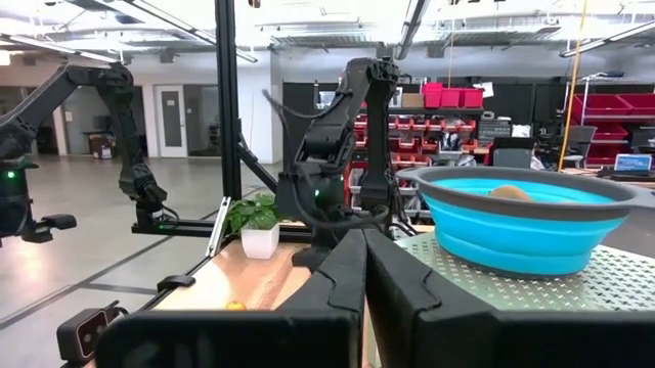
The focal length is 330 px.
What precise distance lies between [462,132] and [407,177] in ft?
6.86

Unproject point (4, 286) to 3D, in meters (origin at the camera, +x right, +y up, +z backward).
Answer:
(-2.200, -0.683, -2.222)

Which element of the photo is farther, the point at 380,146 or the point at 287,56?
the point at 287,56

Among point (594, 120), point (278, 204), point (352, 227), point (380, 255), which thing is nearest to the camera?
point (380, 255)

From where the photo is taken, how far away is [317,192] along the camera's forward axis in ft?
1.52

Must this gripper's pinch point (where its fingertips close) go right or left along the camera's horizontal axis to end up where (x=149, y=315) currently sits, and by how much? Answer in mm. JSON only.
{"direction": "left", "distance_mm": 29}

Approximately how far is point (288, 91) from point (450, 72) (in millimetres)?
2420

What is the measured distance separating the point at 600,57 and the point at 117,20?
6922mm

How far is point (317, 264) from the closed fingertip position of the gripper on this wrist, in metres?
0.36

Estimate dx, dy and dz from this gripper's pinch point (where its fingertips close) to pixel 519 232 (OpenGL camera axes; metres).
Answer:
(0.146, -0.020, -0.160)

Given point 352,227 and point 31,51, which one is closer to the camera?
point 352,227

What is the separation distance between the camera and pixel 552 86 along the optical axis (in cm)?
453.8

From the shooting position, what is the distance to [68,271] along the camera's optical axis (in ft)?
8.04

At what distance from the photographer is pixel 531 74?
471.5cm

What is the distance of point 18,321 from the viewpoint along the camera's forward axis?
1844 millimetres

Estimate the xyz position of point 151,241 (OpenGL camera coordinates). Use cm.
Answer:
(-166.3, -52.4, -308.4)

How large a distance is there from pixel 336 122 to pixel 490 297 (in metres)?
0.34

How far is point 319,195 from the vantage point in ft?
1.54

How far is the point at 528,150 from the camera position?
7.037ft

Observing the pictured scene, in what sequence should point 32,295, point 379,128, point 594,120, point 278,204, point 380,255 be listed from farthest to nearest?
point 594,120 > point 32,295 > point 379,128 > point 278,204 > point 380,255

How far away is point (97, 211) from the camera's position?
3995 millimetres

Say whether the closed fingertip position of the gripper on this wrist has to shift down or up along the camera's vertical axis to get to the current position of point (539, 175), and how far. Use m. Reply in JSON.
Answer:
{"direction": "up", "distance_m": 0.032}

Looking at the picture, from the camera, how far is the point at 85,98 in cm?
523.2

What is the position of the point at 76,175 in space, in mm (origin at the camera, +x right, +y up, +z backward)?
(-4127, 175, -5335)

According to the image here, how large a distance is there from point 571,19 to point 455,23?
4.996 feet

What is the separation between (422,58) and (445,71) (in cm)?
39.3

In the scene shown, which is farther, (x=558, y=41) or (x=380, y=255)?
(x=558, y=41)
